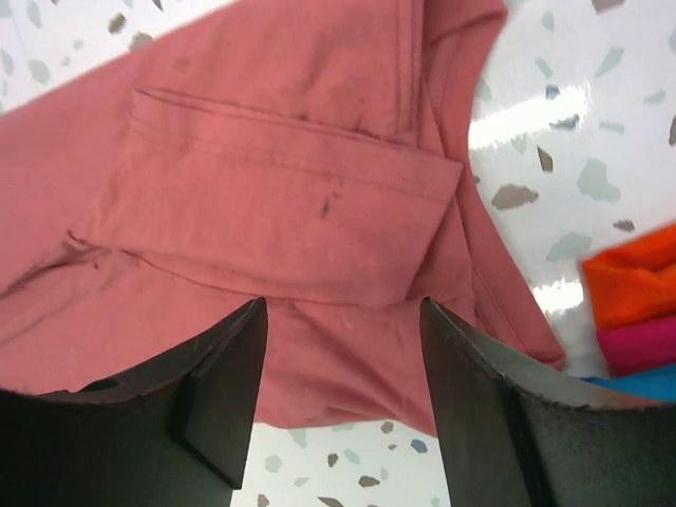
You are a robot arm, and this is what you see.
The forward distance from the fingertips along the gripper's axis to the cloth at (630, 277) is 2.4 centimeters.
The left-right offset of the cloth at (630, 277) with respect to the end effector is 12.1 centimeters to the right.
